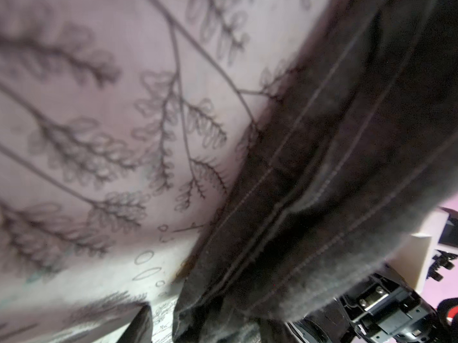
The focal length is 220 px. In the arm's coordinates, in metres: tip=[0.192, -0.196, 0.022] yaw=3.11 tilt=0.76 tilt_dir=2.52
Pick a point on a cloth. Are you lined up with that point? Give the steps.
Cloth: at (397, 104)
Going straight down, the gripper lands at: (206, 316)
Gap right in the picture ≈ 0.045 m
Gap up in the picture ≈ 0.081 m
Picture right, in the arm's axes = (cos(yaw), sin(yaw)) = (cos(3.11), sin(3.11)) = (-1.000, 0.032)
Picture up, in the arm's axes = (-sin(yaw), cos(yaw)) = (-0.032, -1.000)
Move = gap right × picture right + gap up × picture up = 0.045 × (-1.000, 0.032) + 0.081 × (-0.032, -1.000) = (-0.048, -0.080) m
Goal = tip + move = (0.192, -0.196) + (-0.048, -0.080) = (0.144, -0.276) m
Distance to move = √((-0.048)² + (-0.080)²) = 0.093 m
Lined up (within 0.02 m)? 0.093 ≥ 0.02, so no
